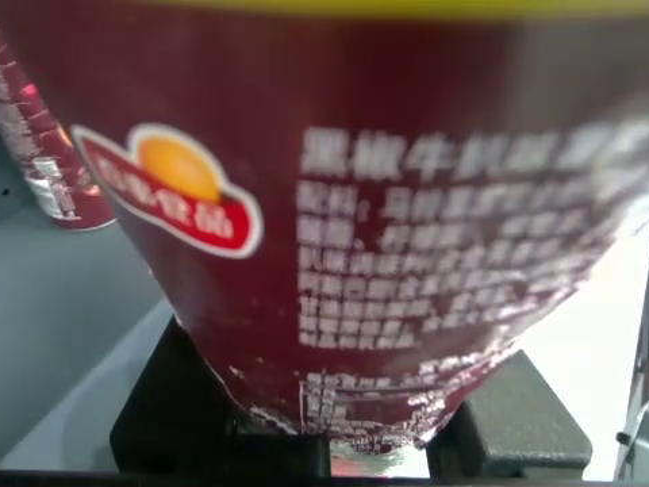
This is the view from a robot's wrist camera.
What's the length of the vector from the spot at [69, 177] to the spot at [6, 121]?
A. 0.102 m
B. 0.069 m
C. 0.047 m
C. 0.047 m

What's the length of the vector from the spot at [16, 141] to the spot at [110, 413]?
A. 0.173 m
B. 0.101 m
A. 0.173 m

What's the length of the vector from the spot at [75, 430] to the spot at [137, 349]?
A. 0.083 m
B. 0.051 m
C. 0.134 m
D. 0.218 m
B. 0.051 m

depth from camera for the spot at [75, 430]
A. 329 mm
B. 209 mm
B. 209 mm

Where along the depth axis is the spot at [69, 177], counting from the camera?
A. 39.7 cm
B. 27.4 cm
B. 27.4 cm

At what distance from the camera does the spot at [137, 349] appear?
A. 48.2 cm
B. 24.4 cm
B. 24.4 cm

